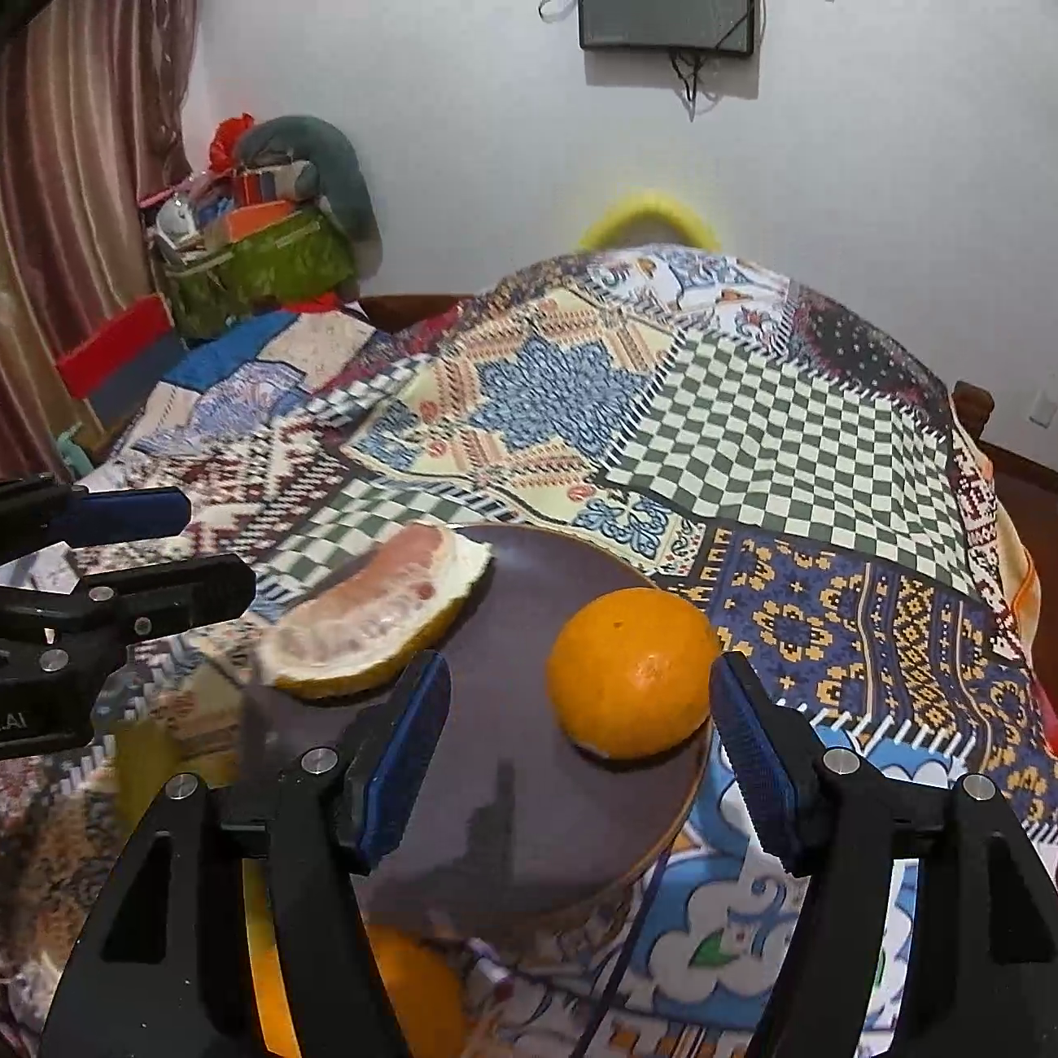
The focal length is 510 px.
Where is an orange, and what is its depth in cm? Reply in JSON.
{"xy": [632, 672], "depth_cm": 15.7}
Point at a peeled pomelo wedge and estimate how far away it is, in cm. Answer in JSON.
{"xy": [372, 627], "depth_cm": 19.9}
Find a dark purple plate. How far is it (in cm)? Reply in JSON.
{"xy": [510, 815], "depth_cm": 16.3}
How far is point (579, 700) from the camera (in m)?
0.163
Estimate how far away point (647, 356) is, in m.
0.390
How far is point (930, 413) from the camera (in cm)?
37.3
